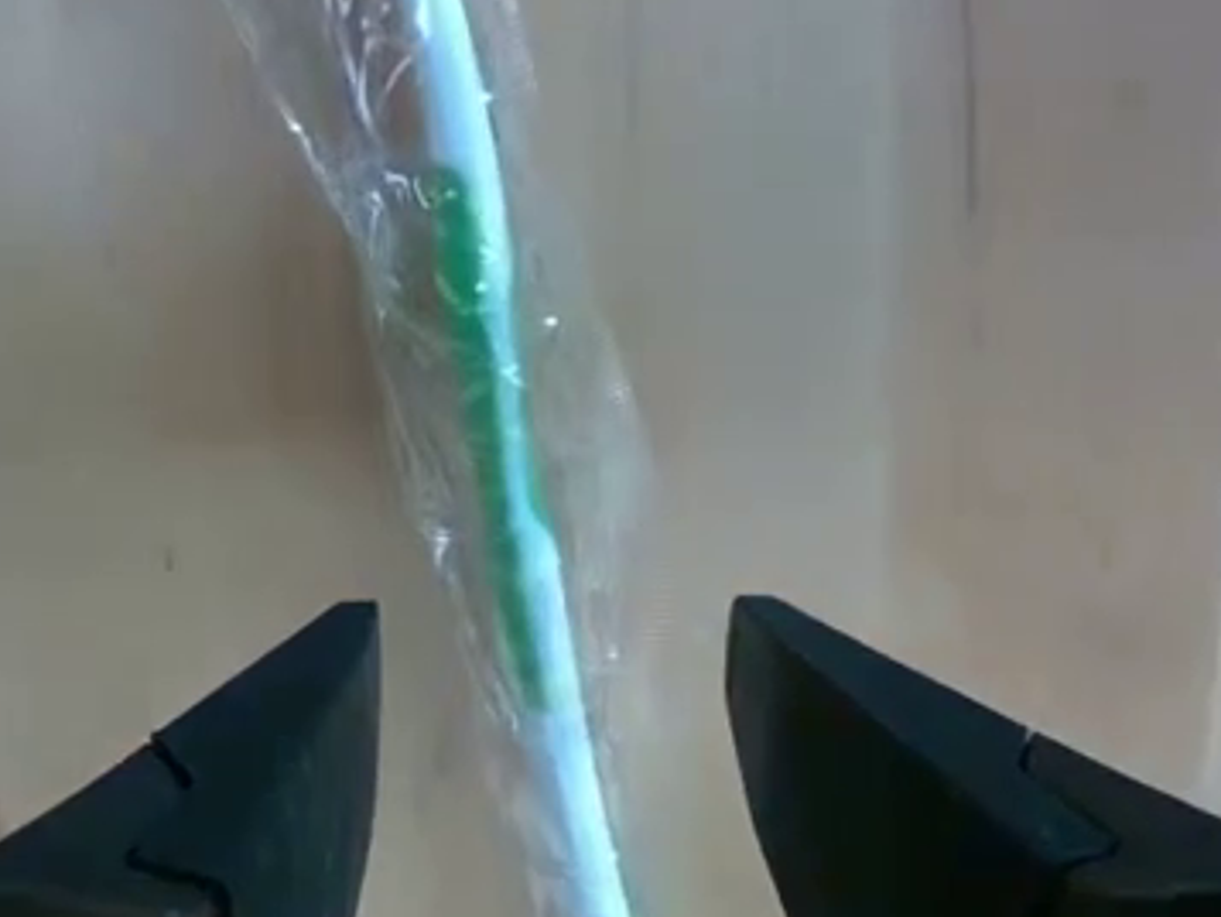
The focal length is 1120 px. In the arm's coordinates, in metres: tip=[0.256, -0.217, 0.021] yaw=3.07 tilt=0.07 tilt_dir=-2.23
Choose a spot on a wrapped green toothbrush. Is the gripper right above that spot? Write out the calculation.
Wrapped green toothbrush: pixel (487, 443)
Where the gripper would land: (556, 565)
Error right in the picture ≈ -0.008 m
Error up in the picture ≈ 0.015 m
Picture right, in the arm's axes = (cos(yaw), sin(yaw)) = (cos(3.07), sin(3.07)) = (-0.997, 0.072)
Picture up, in the arm's axes = (-sin(yaw), cos(yaw)) = (-0.072, -0.997)
Move = error right × picture right + error up × picture up = -0.008 × (-0.997, 0.072) + 0.015 × (-0.072, -0.997) = (0.007, -0.016) m
Goal = tip + move = (0.256, -0.217) + (0.007, -0.016) = (0.263, -0.233) m
Distance to move = √(0.007² + (-0.016)²) = 0.017 m
Lined up (within 0.02 m)? 0.017 < 0.02, so yes
